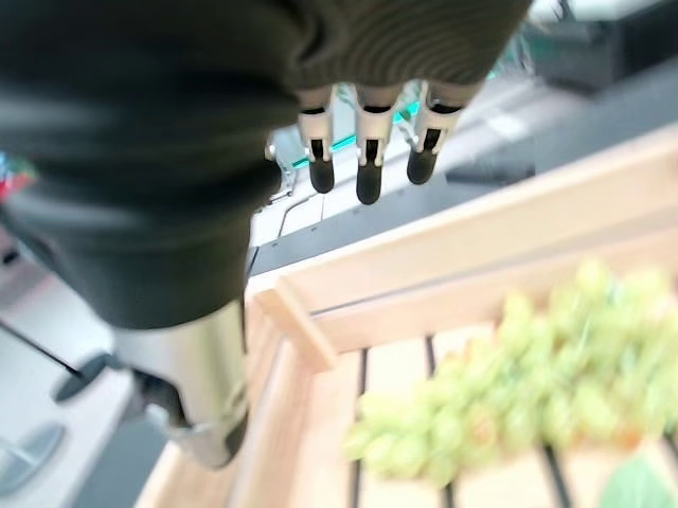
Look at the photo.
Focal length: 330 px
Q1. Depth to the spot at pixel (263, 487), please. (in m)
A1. 0.218 meters or so.

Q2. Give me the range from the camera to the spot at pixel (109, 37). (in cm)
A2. Roughly 3.8 centimeters.

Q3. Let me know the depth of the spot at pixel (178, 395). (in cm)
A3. That's 8.0 centimeters.

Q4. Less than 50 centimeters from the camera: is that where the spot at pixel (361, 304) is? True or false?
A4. true

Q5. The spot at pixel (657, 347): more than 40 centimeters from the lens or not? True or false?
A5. false

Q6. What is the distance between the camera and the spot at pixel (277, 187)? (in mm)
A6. Somewhere near 65 millimeters.

